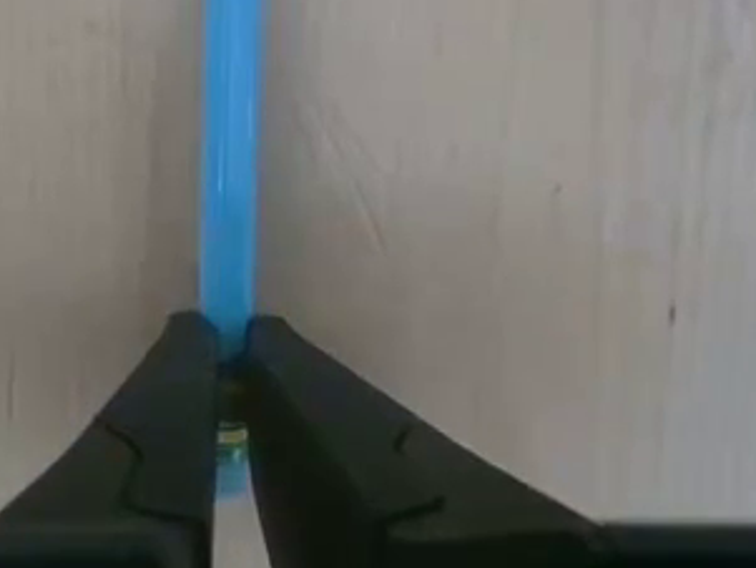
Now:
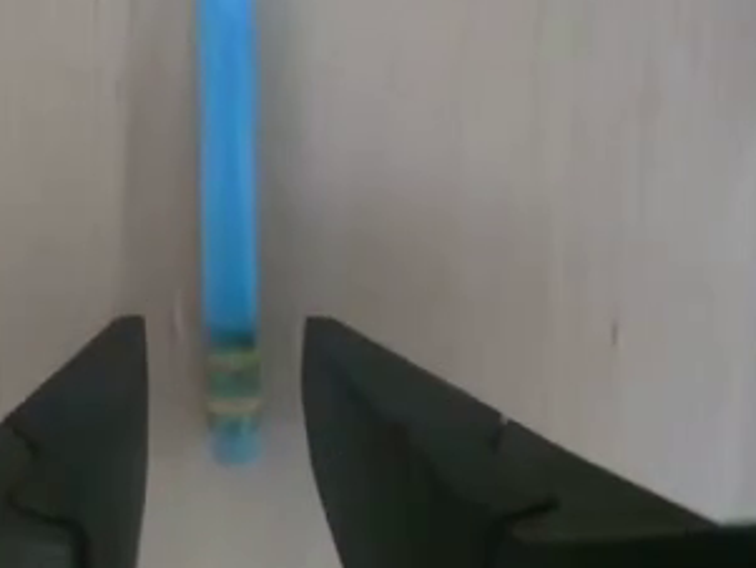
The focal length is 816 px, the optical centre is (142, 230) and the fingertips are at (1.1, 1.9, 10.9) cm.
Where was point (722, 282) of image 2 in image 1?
out of view
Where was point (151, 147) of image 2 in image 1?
[173, 126]
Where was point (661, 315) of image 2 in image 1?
[718, 308]
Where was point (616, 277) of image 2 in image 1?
[670, 268]
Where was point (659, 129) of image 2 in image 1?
[715, 107]
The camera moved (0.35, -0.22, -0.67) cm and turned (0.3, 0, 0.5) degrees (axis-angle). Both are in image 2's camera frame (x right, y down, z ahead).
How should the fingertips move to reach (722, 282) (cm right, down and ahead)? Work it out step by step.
Same point in image 1: out of view, so can't triangulate
Depth by eye ≈ 11.3 cm
Right of the camera = (x - centre x) · depth / focal length = (722 - 142) · 11.3 / 816 = 8.0 cm
Down from the camera = (y - centre y) · depth / focal length = (282 - 230) · 11.3 / 816 = 0.7 cm
Offset = (right, down, depth) - fingertips = (8.0, 0.7, 11.3) - (1.1, 1.9, 10.9) = (6.9, -1.2, 0.4) cm
Is that point where the fingertips would close? no
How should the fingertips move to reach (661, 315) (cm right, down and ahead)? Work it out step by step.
Same point in image 1: (718, 308)
Lens distortion: small
With the camera's turn undone = (718, 308) rotated by (-0.3, 0, -0.5) degrees = (719, 307)
Disparity in x = 719 - 661 = 58 px
Pixels from centre = 719 - 142 = 577 px
Depth = (focal length · move right - pixels from centre · move ahead) / disparity = (816 · 0.35 - 577 · (-0.67)) / 58 = (285.6 - (-386.59)) / 58 = 672.19 / 58 = 11.6 cm
Right of the camera = (x - centre x) · depth / focal length = (661 - 142) · 11.6 / 816 = 7.4 cm
Down from the camera = (y - centre y) · depth / focal length = (315 - 230) · 11.6 / 816 = 1.2 cm
Offset = (right, down, depth) - fingertips = (7.4, 1.2, 11.6) - (1.1, 1.9, 10.9) = (6.3, -0.7, 0.7) cm
Is that point where the fingertips would close? no
